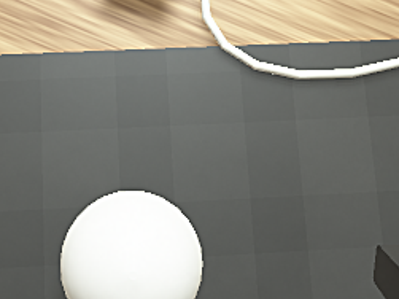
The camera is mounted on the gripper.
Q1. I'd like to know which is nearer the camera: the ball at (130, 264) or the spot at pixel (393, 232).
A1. ball at (130, 264)

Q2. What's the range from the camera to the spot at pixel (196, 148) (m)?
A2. 0.207

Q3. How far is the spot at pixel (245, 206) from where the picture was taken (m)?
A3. 0.209

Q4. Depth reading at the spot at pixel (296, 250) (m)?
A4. 0.211

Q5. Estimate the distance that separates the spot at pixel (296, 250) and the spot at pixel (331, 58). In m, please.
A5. 0.077

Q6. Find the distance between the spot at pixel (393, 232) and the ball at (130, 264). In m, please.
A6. 0.112

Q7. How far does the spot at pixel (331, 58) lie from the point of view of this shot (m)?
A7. 0.217

